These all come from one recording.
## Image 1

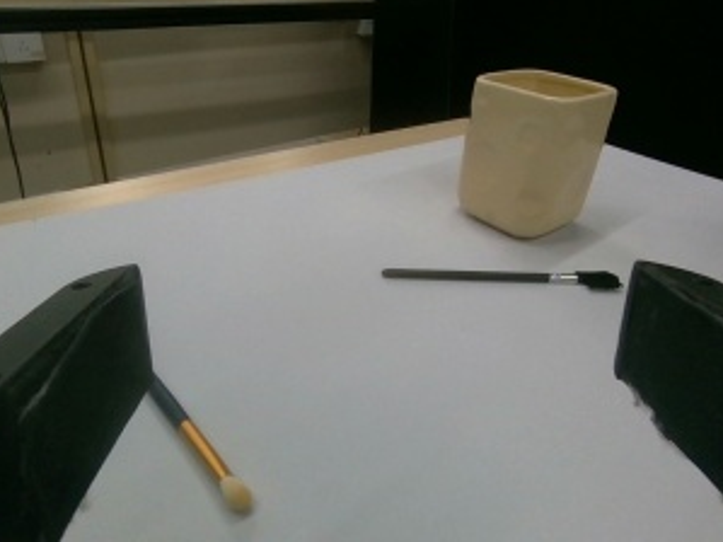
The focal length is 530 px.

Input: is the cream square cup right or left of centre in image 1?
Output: right
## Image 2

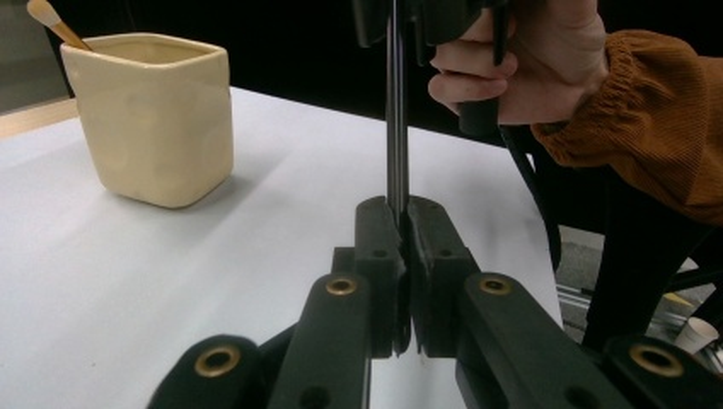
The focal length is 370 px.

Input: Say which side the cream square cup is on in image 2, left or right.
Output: left
